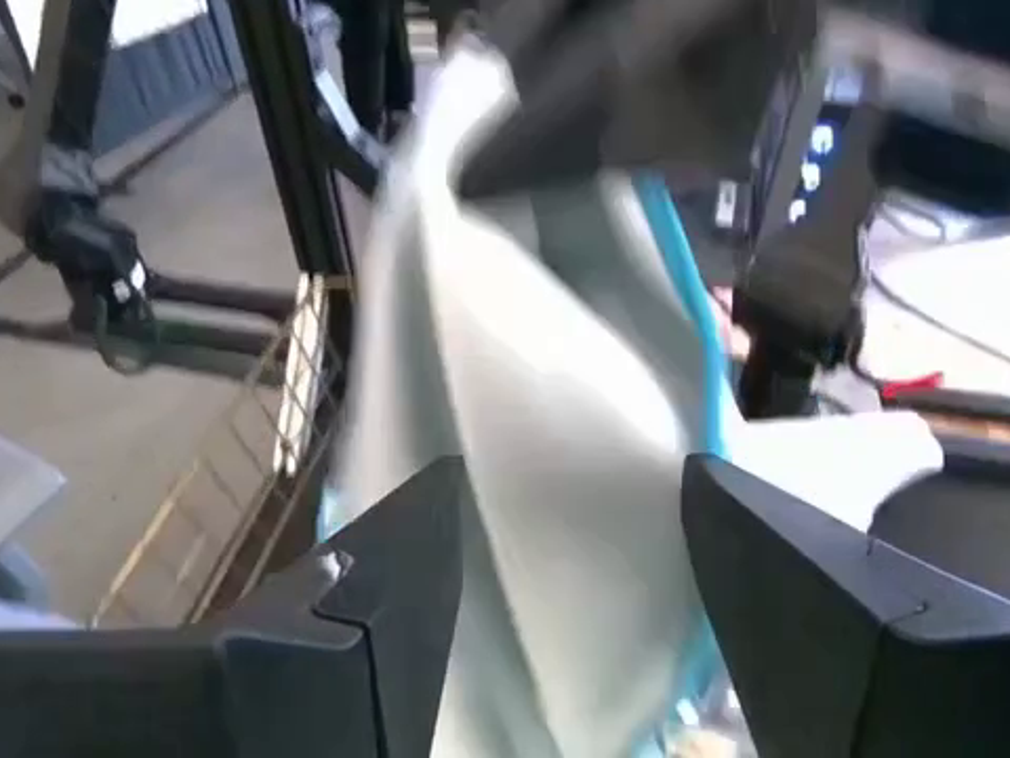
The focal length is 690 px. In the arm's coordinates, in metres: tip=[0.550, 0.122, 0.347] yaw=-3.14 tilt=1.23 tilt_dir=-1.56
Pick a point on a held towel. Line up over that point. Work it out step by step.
Held towel: at (552, 401)
Where the gripper would land: (588, 546)
Offset right in the picture ≈ -0.006 m
Offset up in the picture ≈ 0.014 m
Picture right, in the arm's axes = (cos(yaw), sin(yaw)) = (cos(-3.14), sin(-3.14)) = (-1.000, -0.002)
Picture up, in the arm's axes = (-sin(yaw), cos(yaw)) = (0.002, -1.000)
Move = offset right × picture right + offset up × picture up = -0.006 × (-1.000, -0.002) + 0.014 × (0.002, -1.000) = (0.006, -0.014) m
Target = tip + move = (0.550, 0.122) + (0.006, -0.014) = (0.556, 0.108) m
Length of the move = √(0.006² + (-0.014)²) = 0.015 m
Lined up already (within 0.02 m)? 0.015 < 0.02, so yes
